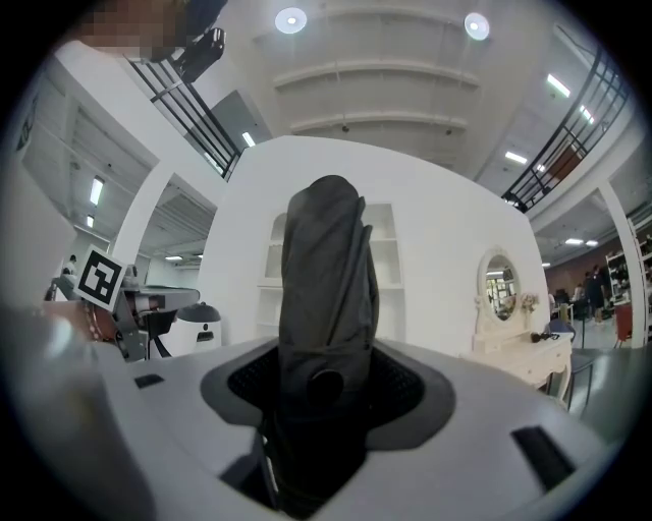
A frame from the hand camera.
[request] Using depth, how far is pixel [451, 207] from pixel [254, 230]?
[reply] 2.01 m
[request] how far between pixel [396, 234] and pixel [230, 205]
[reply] 1.97 m
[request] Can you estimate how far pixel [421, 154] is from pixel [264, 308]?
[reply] 6.03 m
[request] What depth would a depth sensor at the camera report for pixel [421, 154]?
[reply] 4.00 m
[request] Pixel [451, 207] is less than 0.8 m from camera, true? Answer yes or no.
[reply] No
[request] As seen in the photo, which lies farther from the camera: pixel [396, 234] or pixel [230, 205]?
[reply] Pixel [230, 205]
